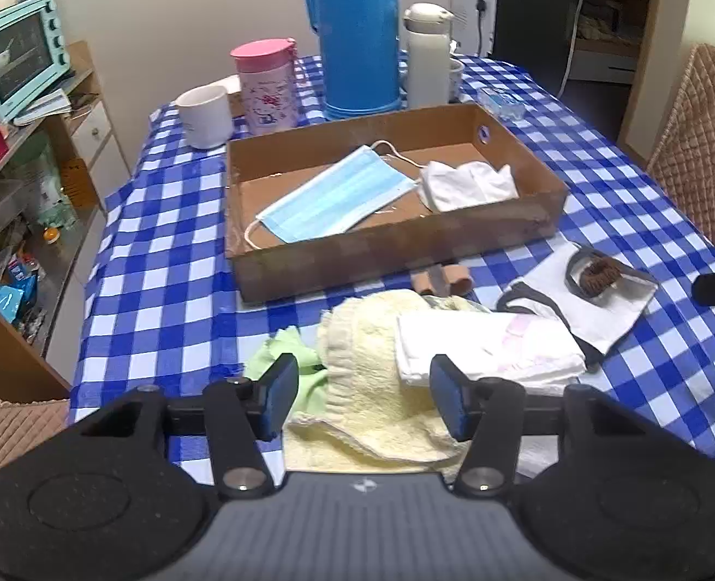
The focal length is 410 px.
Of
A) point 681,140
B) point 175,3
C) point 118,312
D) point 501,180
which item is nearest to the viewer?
point 118,312

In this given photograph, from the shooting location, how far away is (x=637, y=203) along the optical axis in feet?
1.49

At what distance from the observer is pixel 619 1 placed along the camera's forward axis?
7.949ft

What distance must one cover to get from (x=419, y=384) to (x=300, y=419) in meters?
0.08

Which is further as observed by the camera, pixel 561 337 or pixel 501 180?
pixel 501 180

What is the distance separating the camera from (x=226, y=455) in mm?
68

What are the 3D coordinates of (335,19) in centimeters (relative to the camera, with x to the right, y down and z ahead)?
(-3.3, -38.0, 48.2)

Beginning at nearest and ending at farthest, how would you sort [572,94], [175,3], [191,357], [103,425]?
1. [103,425]
2. [191,357]
3. [175,3]
4. [572,94]

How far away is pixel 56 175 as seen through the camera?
90.6cm

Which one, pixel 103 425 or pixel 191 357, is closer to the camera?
pixel 103 425

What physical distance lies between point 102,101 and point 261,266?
48.83 inches

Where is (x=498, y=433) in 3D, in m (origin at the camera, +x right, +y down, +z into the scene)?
(0.028, 0.029, 0.075)

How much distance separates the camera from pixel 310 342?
0.34m

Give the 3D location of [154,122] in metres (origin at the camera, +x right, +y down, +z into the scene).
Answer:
(-0.405, -0.327, 0.687)

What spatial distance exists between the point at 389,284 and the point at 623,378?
0.773ft

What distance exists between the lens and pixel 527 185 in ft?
1.42

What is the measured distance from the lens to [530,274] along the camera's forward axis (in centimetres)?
37.3

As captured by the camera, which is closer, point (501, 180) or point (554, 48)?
point (501, 180)

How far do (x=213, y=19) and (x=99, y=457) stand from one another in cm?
133.9

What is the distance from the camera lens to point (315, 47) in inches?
45.00

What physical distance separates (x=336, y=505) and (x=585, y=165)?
1.989ft

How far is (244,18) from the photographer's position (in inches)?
40.38

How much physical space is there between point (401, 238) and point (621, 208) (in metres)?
0.33
